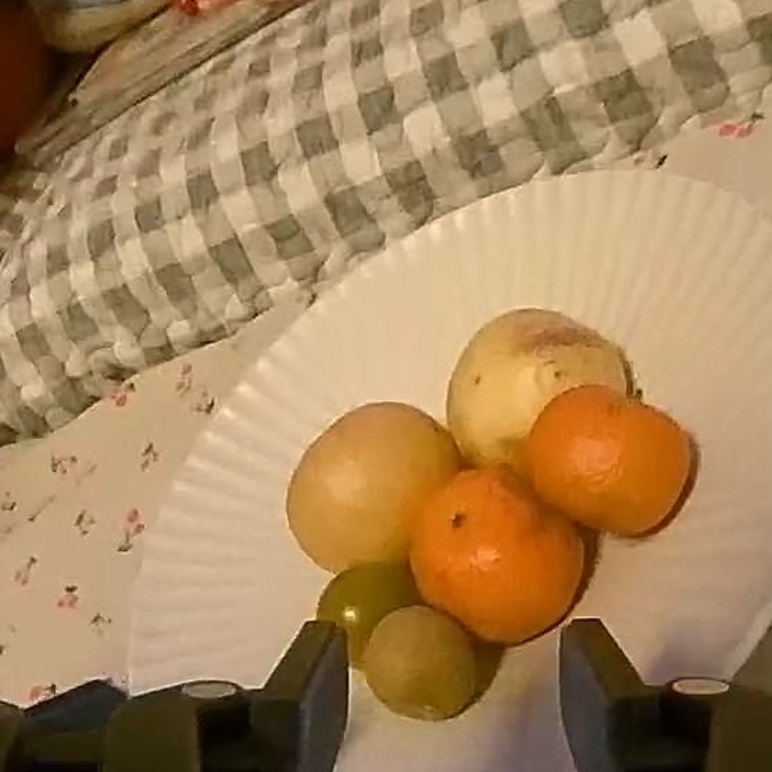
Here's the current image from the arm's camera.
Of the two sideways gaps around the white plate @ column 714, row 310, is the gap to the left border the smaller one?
no
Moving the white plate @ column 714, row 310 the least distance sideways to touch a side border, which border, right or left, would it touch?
right
